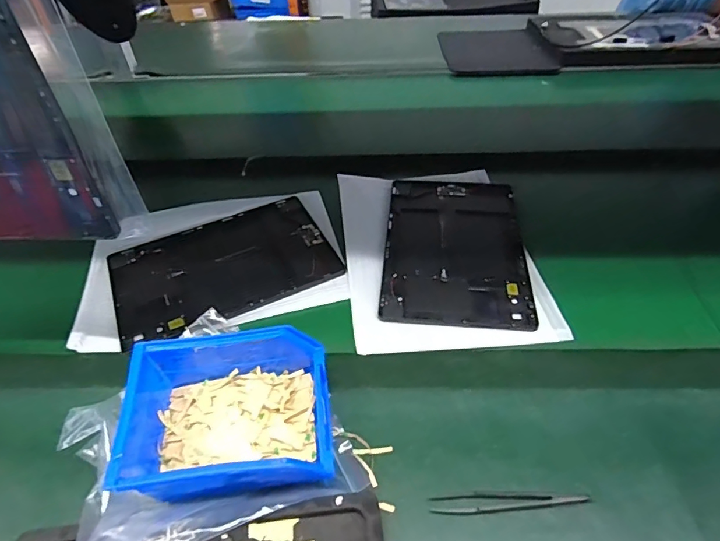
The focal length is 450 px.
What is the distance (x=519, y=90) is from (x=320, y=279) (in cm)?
62.5

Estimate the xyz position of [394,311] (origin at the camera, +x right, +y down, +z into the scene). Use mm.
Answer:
(35, 41, 463)

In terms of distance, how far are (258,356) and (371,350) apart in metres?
0.110

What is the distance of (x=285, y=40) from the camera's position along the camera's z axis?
131.4cm

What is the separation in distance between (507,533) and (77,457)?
331 mm

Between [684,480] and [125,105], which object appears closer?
[684,480]

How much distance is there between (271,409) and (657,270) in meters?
0.411

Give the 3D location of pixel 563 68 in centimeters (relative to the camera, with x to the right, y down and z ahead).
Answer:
(39.6, -39.3, 88.3)

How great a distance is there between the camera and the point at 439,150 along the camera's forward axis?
2.744 ft

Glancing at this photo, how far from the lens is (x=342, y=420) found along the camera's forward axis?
37.7 centimetres

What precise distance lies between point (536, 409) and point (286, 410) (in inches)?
8.15

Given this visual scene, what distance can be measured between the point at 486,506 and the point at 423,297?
0.209 metres

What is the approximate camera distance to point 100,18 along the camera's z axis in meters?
0.835

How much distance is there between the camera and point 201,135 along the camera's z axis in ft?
3.339

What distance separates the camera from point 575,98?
831 millimetres

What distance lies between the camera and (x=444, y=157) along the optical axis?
2.290 feet

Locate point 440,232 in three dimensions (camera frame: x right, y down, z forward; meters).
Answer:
(0.098, -0.047, 0.557)

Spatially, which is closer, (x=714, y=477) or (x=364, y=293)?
(x=714, y=477)

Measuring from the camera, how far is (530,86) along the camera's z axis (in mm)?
866

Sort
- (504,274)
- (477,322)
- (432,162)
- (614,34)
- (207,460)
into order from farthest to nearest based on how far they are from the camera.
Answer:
(614,34) → (432,162) → (504,274) → (477,322) → (207,460)

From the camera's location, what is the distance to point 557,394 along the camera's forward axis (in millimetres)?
386

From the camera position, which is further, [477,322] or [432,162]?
[432,162]

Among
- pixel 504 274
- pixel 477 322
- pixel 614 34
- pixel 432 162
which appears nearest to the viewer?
pixel 477 322
